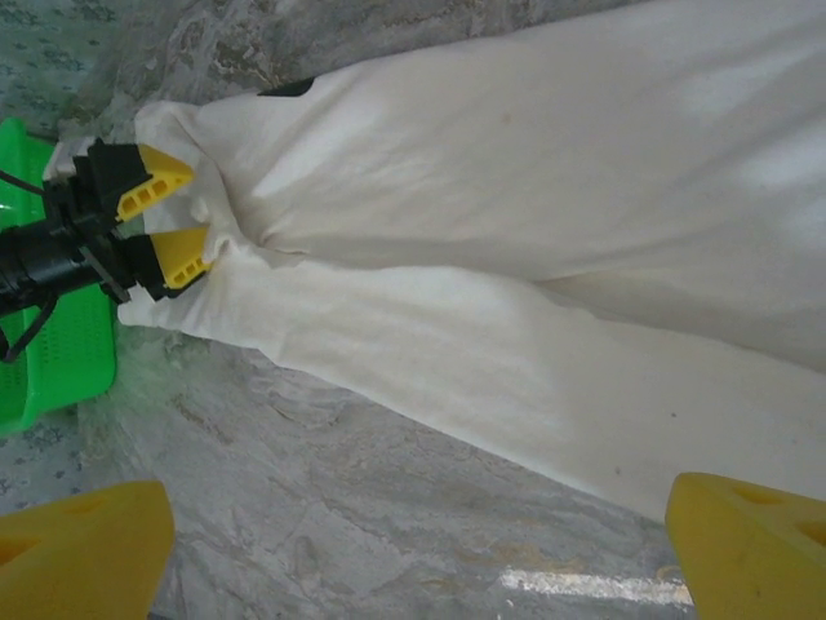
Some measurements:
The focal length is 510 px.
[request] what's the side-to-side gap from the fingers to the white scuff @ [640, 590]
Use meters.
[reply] Right: 0.102 meters
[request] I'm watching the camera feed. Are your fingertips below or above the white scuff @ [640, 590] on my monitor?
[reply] Above
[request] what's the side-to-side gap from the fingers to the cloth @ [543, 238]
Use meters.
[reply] Right: 0.066 meters
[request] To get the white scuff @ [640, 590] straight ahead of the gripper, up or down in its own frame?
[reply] Down
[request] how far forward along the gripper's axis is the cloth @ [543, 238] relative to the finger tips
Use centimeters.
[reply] 17.9 centimeters
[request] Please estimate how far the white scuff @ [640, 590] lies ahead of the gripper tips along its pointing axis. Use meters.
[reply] 0.081 meters
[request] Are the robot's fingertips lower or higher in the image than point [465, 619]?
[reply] Higher
